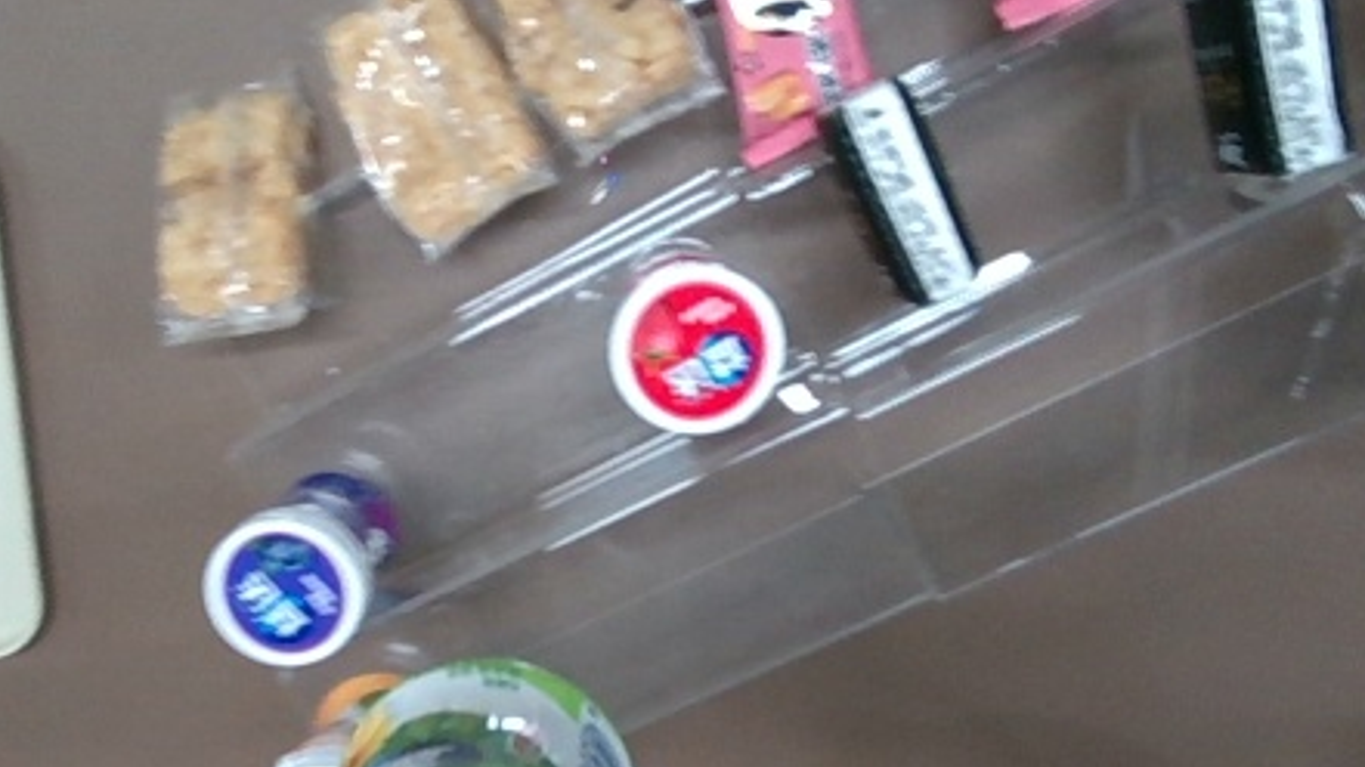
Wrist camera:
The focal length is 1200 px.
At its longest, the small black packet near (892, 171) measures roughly 7.4 centimetres.
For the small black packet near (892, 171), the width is 2.8 centimetres.
